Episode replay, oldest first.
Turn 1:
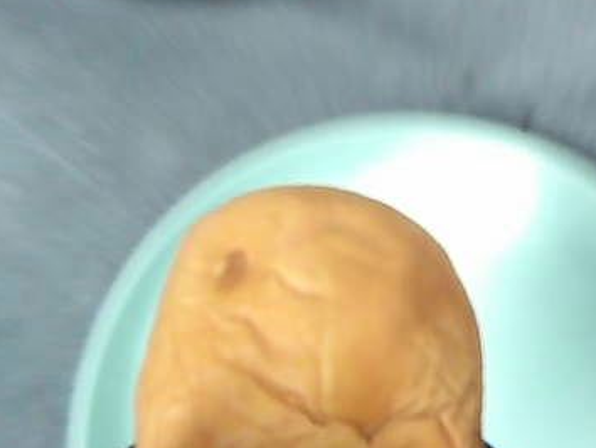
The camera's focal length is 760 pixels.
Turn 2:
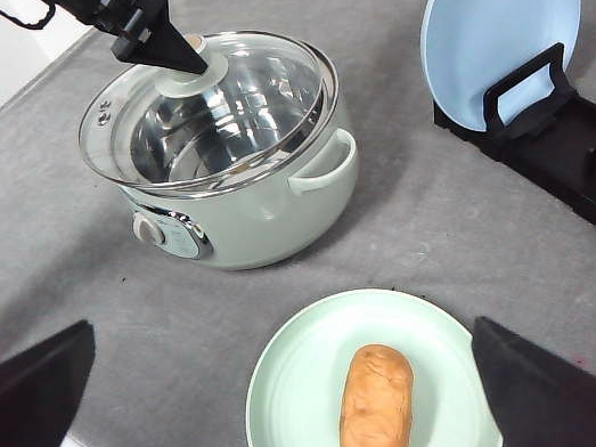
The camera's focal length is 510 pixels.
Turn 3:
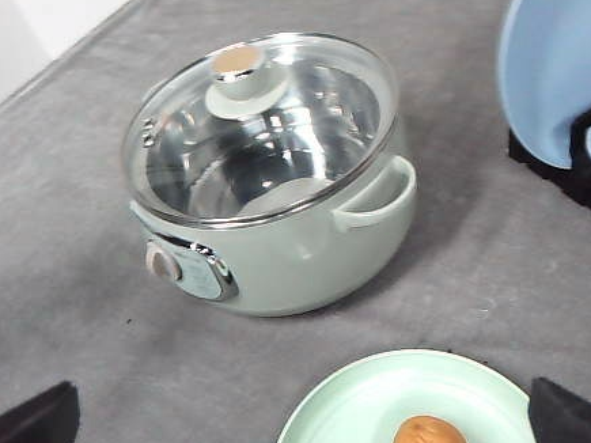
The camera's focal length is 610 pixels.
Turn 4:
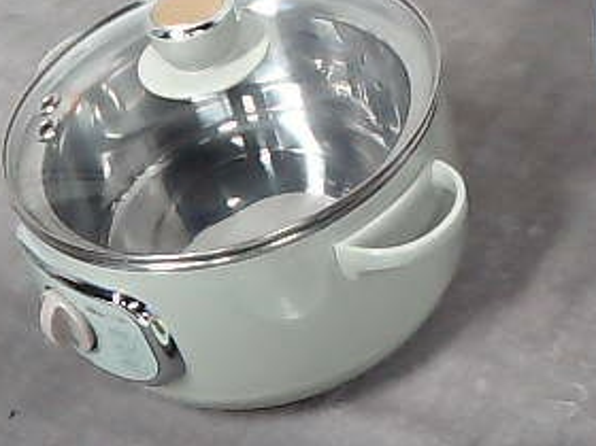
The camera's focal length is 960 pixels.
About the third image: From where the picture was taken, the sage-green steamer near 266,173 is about 24.2 inches away.
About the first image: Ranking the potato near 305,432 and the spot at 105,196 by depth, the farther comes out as the spot at 105,196.
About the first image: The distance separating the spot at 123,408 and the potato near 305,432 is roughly 6.6 inches.
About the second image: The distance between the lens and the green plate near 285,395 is 17.7 inches.
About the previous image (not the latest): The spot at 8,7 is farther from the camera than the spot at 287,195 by 37.1 inches.
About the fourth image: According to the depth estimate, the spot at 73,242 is 18.7 inches from the camera.
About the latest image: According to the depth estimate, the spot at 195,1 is 19.3 inches from the camera.
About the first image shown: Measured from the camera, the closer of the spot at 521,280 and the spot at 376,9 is the spot at 521,280.
